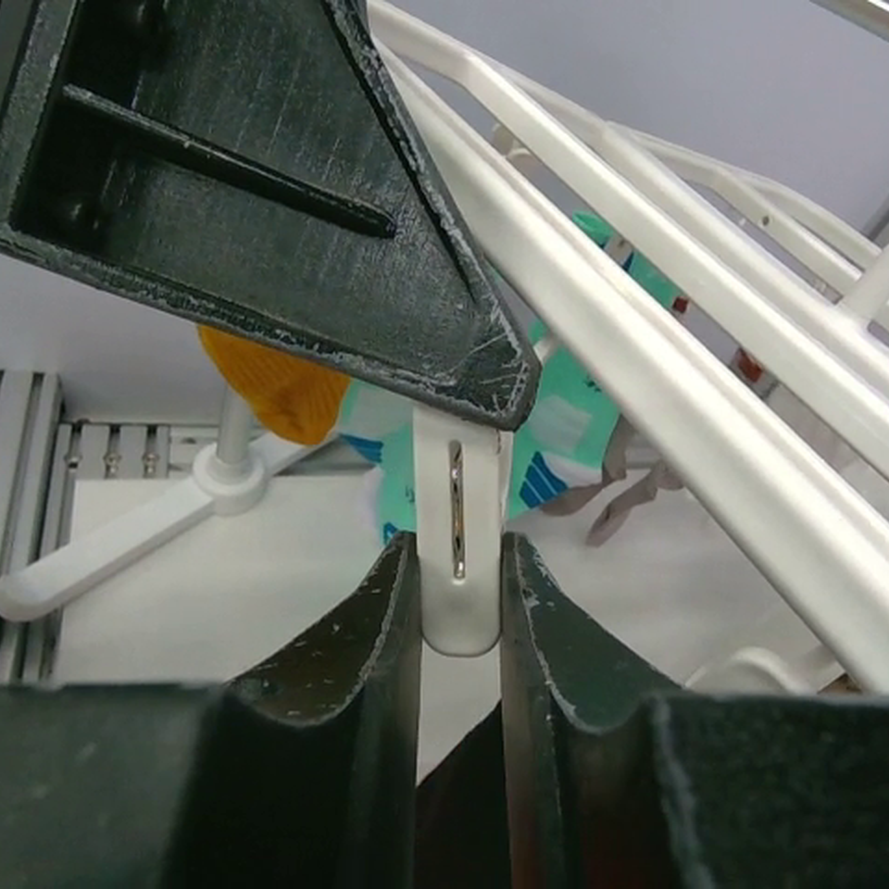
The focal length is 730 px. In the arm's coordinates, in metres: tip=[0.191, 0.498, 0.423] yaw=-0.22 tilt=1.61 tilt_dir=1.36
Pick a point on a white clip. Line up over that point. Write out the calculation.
White clip: at (460, 621)
Going straight down, the gripper lands at: (465, 549)
Offset right in the image ≈ -0.003 m
Offset up in the image ≈ -0.022 m
Image right, in the arm's axes = (cos(yaw), sin(yaw)) = (cos(-0.22), sin(-0.22)) = (0.976, -0.218)
Image up, in the arm's axes = (-sin(yaw), cos(yaw)) = (0.218, 0.976)
Move = offset right * image right + offset up * image up = -0.003 * (0.976, -0.218) + (-0.022) * (0.218, 0.976) = (-0.008, -0.021) m
New position = tip + move = (0.191, 0.498) + (-0.008, -0.021) = (0.183, 0.477) m
Distance to move = sqrt((-0.008)^2 + (-0.021)^2) = 0.022 m
Lined up before moving (within 0.02 m)? 0.022 >= 0.02, so no
